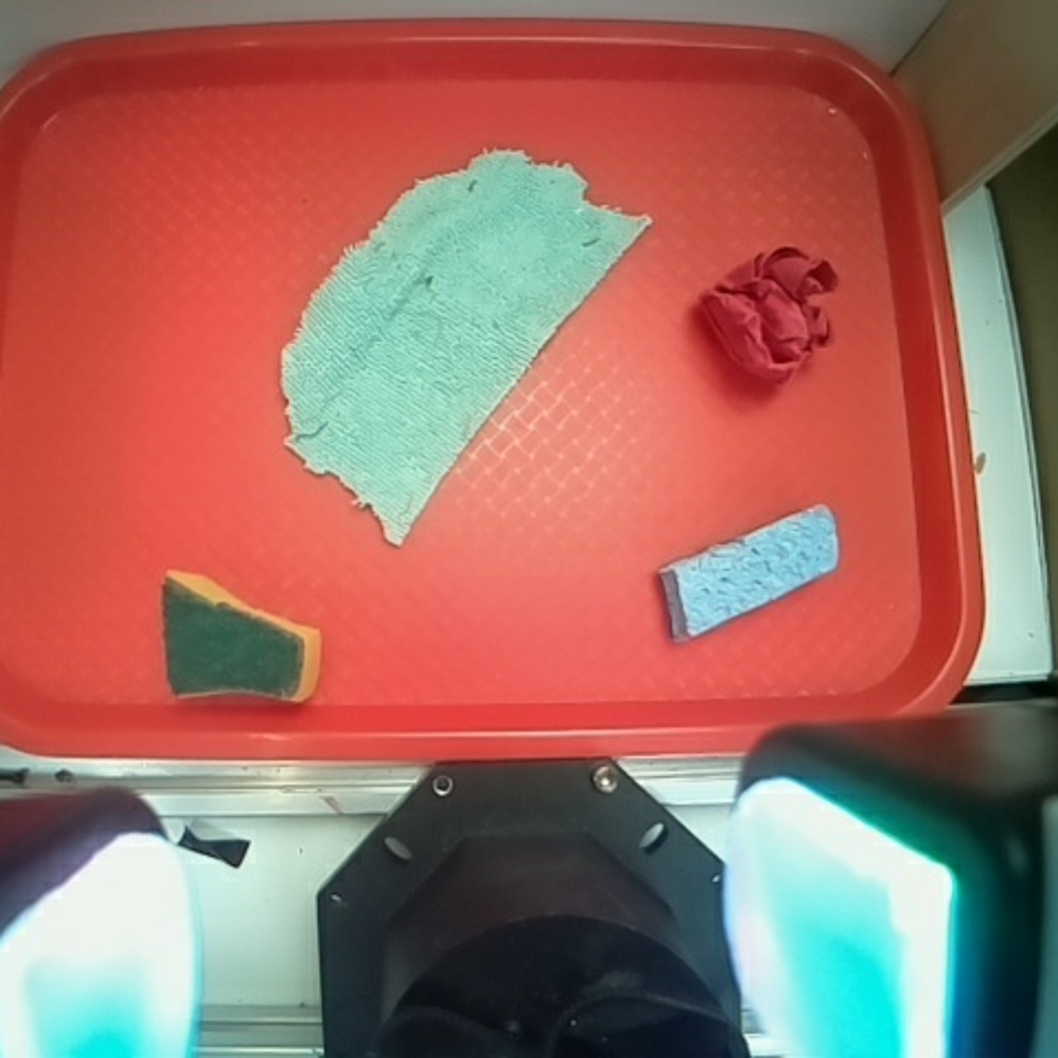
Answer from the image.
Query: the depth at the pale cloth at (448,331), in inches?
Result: Roughly 11.8 in from the viewpoint.
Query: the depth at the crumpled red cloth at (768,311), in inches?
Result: Roughly 10.9 in from the viewpoint.
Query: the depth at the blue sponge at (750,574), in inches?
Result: Roughly 11.3 in from the viewpoint.
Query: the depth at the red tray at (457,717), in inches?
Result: Roughly 11.0 in from the viewpoint.
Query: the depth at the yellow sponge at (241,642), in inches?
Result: Roughly 10.5 in from the viewpoint.
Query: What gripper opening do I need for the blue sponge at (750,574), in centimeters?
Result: I'd estimate 2.9 cm.
